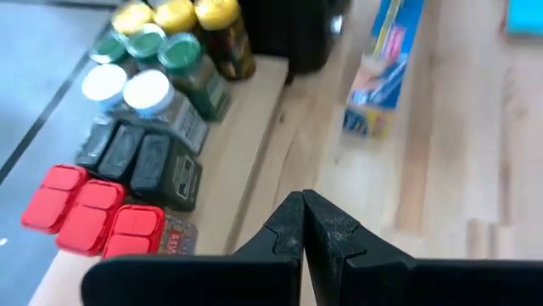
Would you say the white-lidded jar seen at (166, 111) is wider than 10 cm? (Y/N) N
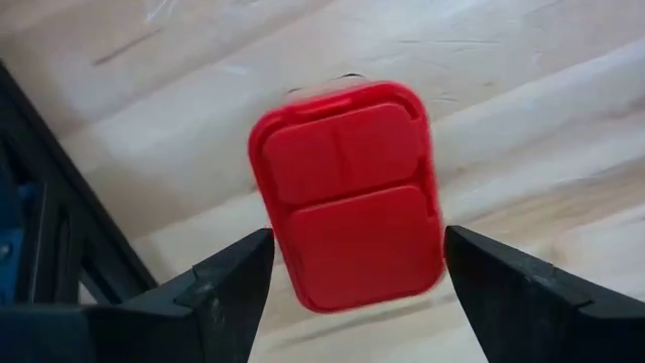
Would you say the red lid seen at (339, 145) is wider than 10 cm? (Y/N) N
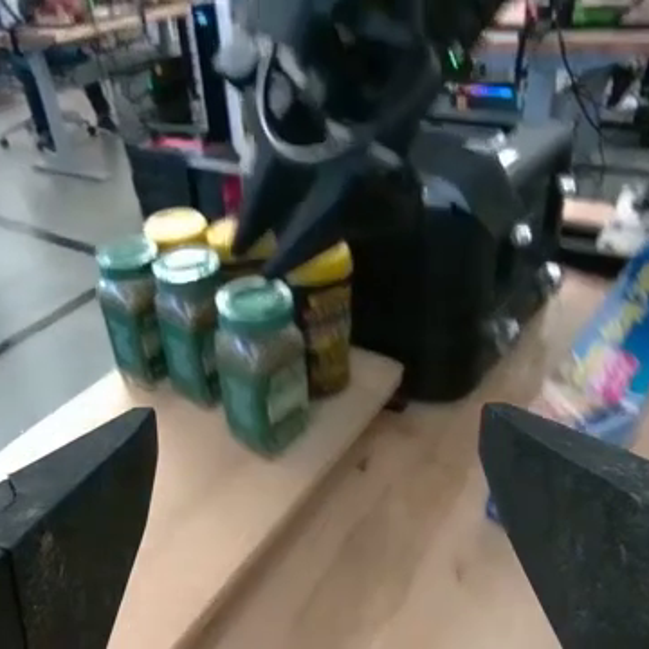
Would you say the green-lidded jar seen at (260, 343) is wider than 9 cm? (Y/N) N
